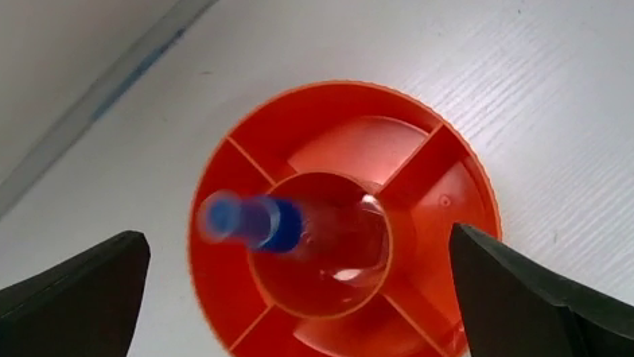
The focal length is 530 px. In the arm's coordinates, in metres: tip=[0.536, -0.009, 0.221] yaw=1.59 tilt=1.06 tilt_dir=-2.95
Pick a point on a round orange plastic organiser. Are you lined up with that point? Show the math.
Round orange plastic organiser: at (448, 208)
Going straight down, the gripper lands at: (368, 246)
Offset right in the image ≈ 0.034 m
Offset up in the image ≈ 0.020 m
Image right, in the arm's axes = (cos(yaw), sin(yaw)) = (cos(1.59), sin(1.59)) = (-0.019, 1.000)
Image up, in the arm's axes = (-sin(yaw), cos(yaw)) = (-1.000, -0.019)
Move = offset right · image right + offset up · image up = 0.034 · (-0.019, 1.000) + 0.020 · (-1.000, -0.019) = (-0.021, 0.034) m
Goal = tip + move = (0.536, -0.009) + (-0.021, 0.034) = (0.515, 0.025) m
Length of the move = √((-0.021)² + 0.034²) = 0.040 m
Lined up (within 0.02 m)? 0.040 ≥ 0.02, so no
